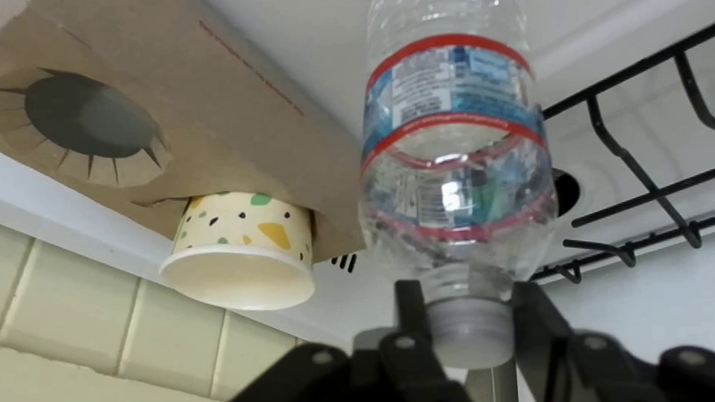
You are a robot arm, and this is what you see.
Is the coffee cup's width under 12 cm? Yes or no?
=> yes
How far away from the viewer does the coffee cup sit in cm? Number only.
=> 30.3
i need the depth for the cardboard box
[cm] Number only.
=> 26.7
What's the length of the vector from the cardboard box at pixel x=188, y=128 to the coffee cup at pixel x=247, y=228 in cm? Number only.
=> 6.1
